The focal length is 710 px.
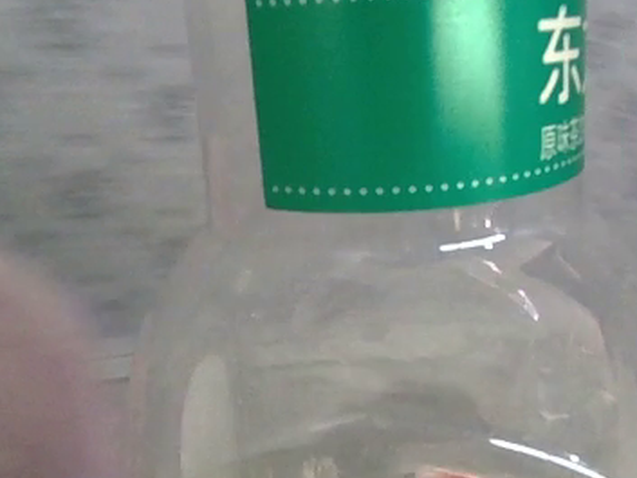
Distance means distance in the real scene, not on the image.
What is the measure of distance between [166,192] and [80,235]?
0.235ft

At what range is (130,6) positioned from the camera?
1.371 ft

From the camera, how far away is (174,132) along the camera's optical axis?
48.1cm

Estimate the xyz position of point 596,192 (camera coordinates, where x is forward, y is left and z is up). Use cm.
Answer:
(59.7, -24.2, 4.1)

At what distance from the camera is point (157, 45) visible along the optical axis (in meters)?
0.44

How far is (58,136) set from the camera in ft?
1.54

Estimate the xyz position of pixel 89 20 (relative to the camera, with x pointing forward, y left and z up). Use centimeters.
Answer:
(41.9, 12.8, 12.3)

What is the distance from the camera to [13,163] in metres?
0.47

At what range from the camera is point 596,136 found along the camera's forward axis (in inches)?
21.77

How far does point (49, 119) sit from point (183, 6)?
0.370ft

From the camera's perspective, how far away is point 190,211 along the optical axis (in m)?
0.53

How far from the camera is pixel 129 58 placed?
1.444 feet

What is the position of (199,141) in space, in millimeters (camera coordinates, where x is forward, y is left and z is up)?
(489, 78, 65)

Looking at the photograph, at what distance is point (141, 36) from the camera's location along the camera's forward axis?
431 millimetres
